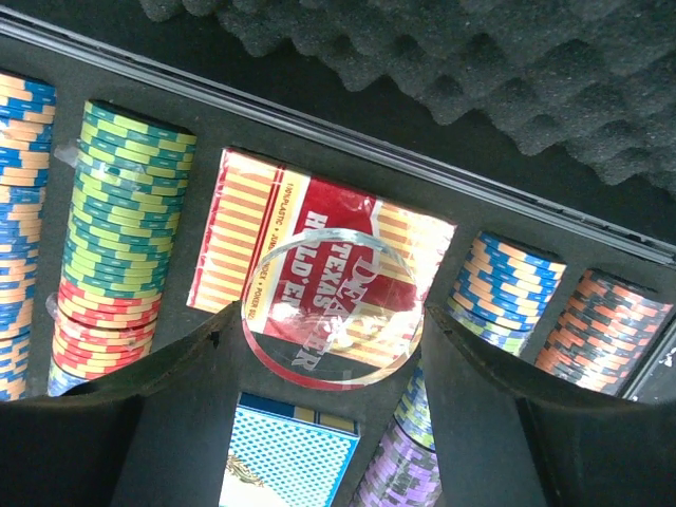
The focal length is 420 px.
Looking at this photo, what's the depth of the red card box at pixel 248,238? In centimeters, please. Tell me briefly.
Answer:
Roughly 15.6 cm from the viewpoint.
Which is closer: the blue card box at pixel 286,455, the point at 112,492? Answer in a sentence.
Answer:
The point at 112,492 is the nearer one.
Next: depth of the point at 284,191 minus depth of the point at 498,458. In centimeters, please. Tell me briefly.
Answer:
Something like 7.6 cm.
Work out how far the point at 78,271 is from the camera's viewpoint. In centimeters, please. Tell me briefly.
Answer:
Maybe 15.2 cm.
Is the point at 82,325 nearer to the camera than the point at 550,119, or the other way round? Tell me briefly.
Answer:
The point at 550,119, by the look of it.
What depth does the camera see the point at 490,171 at? In centimeters, please. Tell me briefly.
Answer:
Roughly 15.2 cm from the viewpoint.
